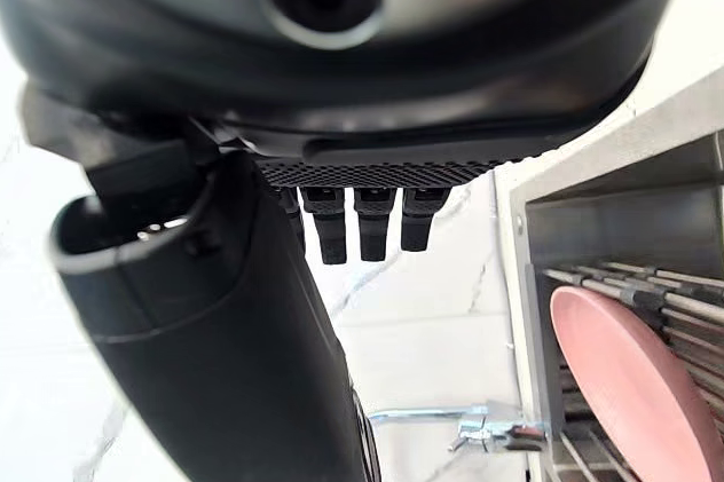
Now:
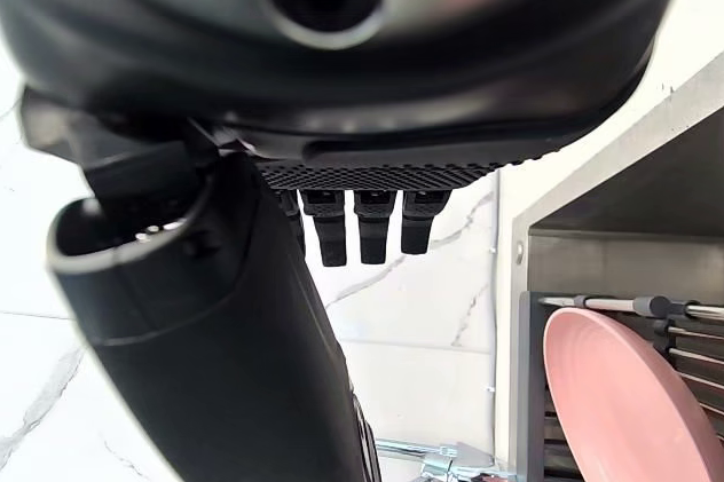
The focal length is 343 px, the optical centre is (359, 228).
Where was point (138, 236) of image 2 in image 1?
on the gripper
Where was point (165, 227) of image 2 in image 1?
on the gripper
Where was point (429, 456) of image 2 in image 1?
[463, 416]
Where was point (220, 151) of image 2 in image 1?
on the gripper
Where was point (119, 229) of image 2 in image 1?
on the gripper
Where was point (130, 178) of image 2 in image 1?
on the gripper
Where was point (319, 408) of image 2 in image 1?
on the gripper
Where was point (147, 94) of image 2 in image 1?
on the gripper
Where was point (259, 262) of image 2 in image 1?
on the gripper
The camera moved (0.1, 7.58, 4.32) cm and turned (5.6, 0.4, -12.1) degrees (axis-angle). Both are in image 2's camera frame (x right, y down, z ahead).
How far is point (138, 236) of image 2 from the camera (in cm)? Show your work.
In image 1: it moves with the camera, so can't triangulate
Estimated depth ~ 5.3 cm
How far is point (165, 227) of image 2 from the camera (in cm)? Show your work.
In image 1: it moves with the camera, so can't triangulate
Estimated depth ~ 5.1 cm
